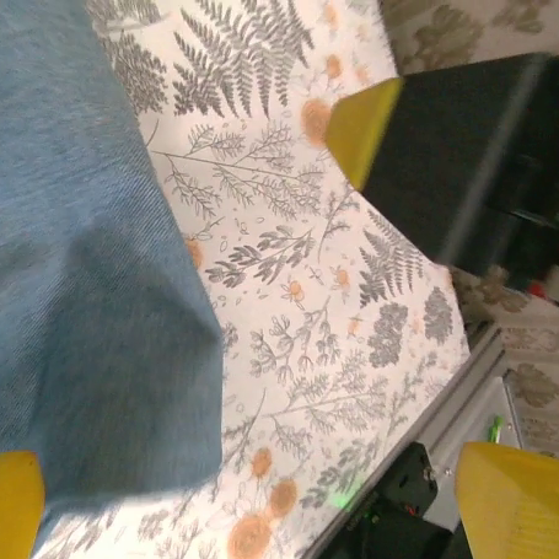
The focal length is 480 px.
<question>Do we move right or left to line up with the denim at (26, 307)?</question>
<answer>Left.</answer>
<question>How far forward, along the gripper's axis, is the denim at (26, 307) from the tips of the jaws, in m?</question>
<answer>0.086 m.</answer>
